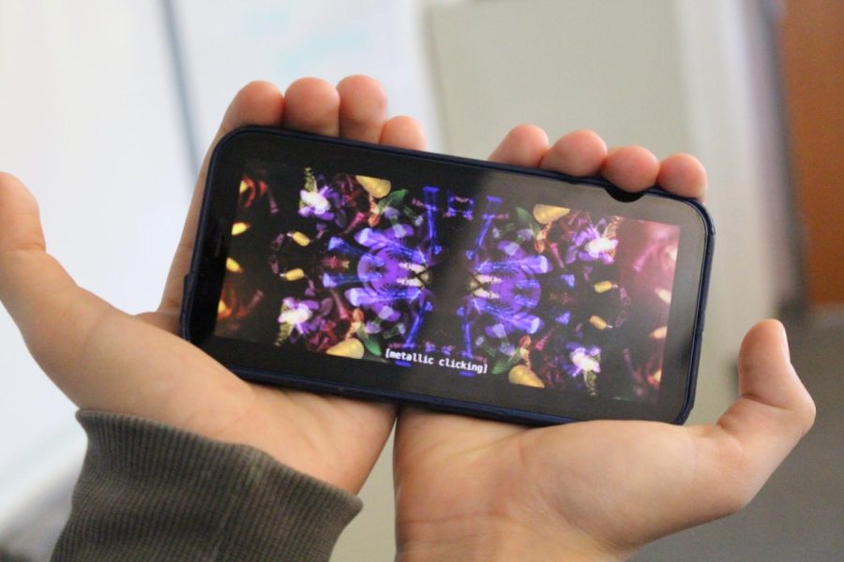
The smartphone length? Tell me briefly. It measures roughly 14.8cm.
the depth at the smartphone? Tell me briefly. It's 35.5cm away.
Edge to edge, how wide is the smartphone? Tell me briefly. It measures about 7.1cm.
